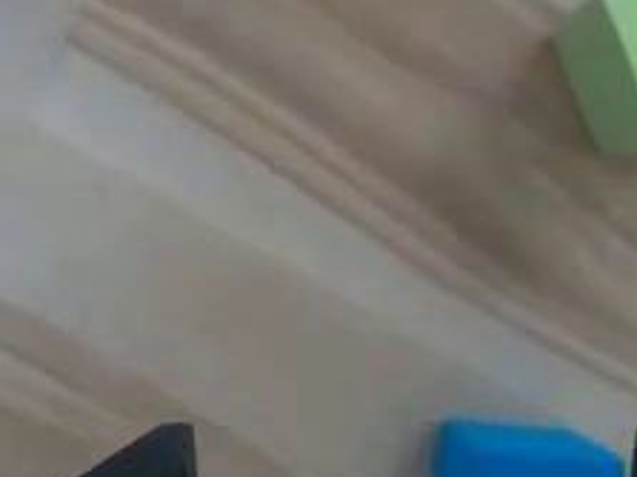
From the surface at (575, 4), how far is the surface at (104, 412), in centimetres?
13.1 cm

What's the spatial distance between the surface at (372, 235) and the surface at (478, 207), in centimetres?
2.3 cm

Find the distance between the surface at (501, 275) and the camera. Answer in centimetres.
19.7 cm

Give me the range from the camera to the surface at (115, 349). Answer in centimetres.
19.1 cm

